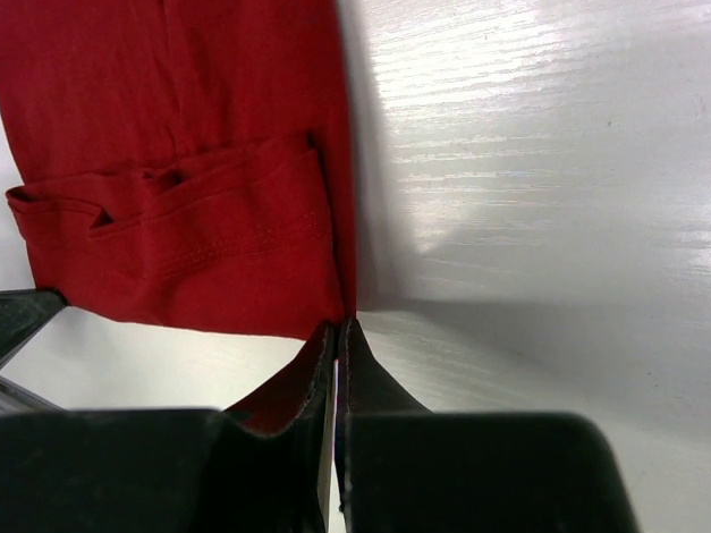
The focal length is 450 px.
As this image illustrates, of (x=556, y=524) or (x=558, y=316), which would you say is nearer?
(x=556, y=524)

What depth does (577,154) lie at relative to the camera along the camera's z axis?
0.114m

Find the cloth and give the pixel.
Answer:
[184, 133]

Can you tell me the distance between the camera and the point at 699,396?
0.384 ft

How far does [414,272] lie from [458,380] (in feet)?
0.136

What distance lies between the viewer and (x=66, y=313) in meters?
0.322

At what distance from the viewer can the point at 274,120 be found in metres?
0.154

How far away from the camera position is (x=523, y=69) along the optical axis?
115 millimetres

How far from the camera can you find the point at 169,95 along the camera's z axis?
17.9cm

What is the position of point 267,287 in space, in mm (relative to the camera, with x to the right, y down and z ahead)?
(-34, 8, 175)

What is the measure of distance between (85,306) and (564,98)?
10.85 inches

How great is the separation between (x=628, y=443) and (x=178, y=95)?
0.641 feet

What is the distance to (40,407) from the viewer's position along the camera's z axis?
41.9cm

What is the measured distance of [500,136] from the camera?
123mm

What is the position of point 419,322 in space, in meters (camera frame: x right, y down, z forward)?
(0.022, 0.020, 0.157)

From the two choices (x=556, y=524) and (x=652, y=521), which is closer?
(x=556, y=524)

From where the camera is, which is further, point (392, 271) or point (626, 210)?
point (392, 271)

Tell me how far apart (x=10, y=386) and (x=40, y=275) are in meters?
0.250
